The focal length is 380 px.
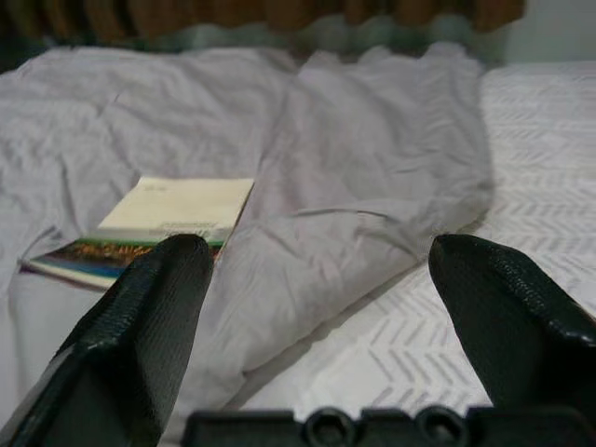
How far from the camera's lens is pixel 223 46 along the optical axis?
102.9 cm

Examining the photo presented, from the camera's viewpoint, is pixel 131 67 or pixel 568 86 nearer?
pixel 568 86

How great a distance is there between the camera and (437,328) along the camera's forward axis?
36.9 centimetres

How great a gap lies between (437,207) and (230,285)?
24.9cm

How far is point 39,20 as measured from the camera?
1.05 m

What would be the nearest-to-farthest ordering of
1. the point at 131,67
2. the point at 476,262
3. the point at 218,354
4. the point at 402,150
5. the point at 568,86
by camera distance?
the point at 476,262, the point at 218,354, the point at 402,150, the point at 568,86, the point at 131,67

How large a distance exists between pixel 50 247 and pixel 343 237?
34.6 centimetres

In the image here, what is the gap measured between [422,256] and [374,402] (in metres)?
0.17

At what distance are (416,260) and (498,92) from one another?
544 mm

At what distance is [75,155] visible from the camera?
2.260 feet

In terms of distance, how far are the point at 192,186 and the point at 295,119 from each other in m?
0.26

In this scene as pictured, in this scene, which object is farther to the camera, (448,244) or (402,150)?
(402,150)

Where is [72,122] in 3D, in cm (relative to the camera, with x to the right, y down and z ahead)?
(-47.3, -20.8, 78.3)

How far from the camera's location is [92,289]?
1.254 ft

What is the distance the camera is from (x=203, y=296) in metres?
0.10

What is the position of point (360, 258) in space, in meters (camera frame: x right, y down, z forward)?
(0.063, 0.037, 0.384)

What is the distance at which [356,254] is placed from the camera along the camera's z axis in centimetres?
38.4

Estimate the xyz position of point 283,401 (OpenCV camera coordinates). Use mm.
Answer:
(-13, 156, 327)

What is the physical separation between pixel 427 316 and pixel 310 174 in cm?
28.2

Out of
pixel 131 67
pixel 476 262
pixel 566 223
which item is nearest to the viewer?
pixel 476 262

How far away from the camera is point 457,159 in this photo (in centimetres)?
55.2

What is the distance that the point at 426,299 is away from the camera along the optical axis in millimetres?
397
